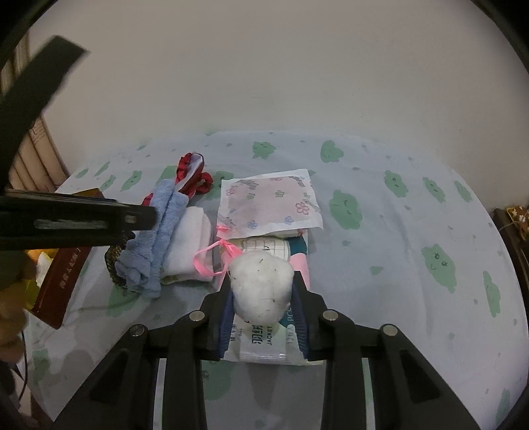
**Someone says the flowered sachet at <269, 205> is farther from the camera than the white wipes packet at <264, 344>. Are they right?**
Yes.

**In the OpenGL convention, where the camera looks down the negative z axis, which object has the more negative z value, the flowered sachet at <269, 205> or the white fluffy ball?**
The flowered sachet.

